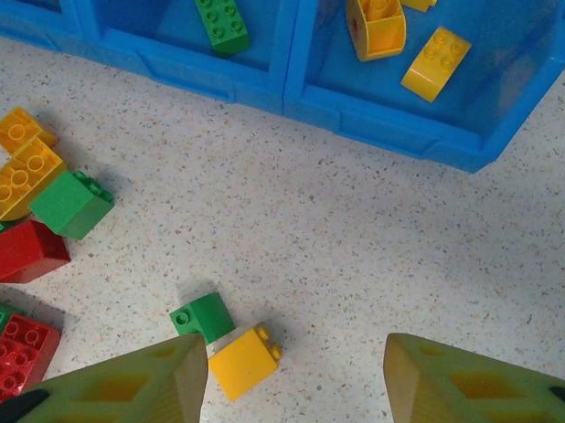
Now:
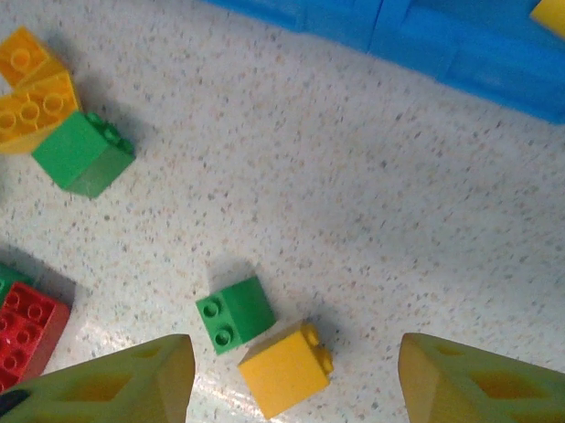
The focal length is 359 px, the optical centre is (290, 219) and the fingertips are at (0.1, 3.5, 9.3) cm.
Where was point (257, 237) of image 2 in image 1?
[217, 261]
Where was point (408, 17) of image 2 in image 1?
[304, 93]
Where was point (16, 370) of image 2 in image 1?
[14, 389]
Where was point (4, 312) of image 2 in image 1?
[3, 340]
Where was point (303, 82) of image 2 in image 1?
[246, 139]
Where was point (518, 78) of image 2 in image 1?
[388, 130]
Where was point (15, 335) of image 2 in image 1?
[13, 359]
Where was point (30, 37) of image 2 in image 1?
[24, 113]
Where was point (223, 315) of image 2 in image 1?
[192, 322]
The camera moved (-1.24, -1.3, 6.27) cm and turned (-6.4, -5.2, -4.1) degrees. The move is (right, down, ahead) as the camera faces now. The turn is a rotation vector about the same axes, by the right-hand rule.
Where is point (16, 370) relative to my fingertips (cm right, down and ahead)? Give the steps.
In image 1: (14, 389)
Lens distortion: small
Without the rotation = (14, 389) rotated by (6.4, 5.2, 4.1) degrees = (63, 317)
Disparity in y = 317 - 370 = -53 px
Pixels from centre = 317 - 219 = 98 px
Depth = (focal length * move down - pixels from centre * move ahead) / disparity = (359 * (-1.3) - 98 * 6.27) / (-53) = (-466.7 - 614.46) / (-53) = -1081.16 / (-53) = 20.4 cm
Right of the camera ~ -15.7 cm
Down from the camera ~ 8.7 cm
Offset = (right, down, depth) - fingertips = (-15.7, 8.7, 20.4) - (0.1, 3.5, 9.3) = (-15.8, 5.2, 11.1) cm
Is that point where the fingertips would close? no
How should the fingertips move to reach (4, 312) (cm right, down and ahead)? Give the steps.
In image 1: (3, 340)
Lens distortion: small
Without the rotation = (3, 340) rotated by (6.4, 5.2, 4.1) degrees = (54, 273)
Disparity in x = 54 - 4 = 50 px
Pixels from centre = 54 - 290 = -236 px
Depth = (focal length * move right - pixels from centre * move ahead) / disparity = (359 * (-1.24) - (-236) * 6.27) / 50 = (-445.16 - (-1479.72)) / 50 = 1034.56 / 50 = 20.7 cm
Right of the camera ~ -16.7 cm
Down from the camera ~ 5.5 cm
Offset = (right, down, depth) - fingertips = (-16.7, 5.5, 20.7) - (0.1, 3.5, 9.3) = (-16.8, 2.0, 11.4) cm
Is that point where the fingertips would close? no
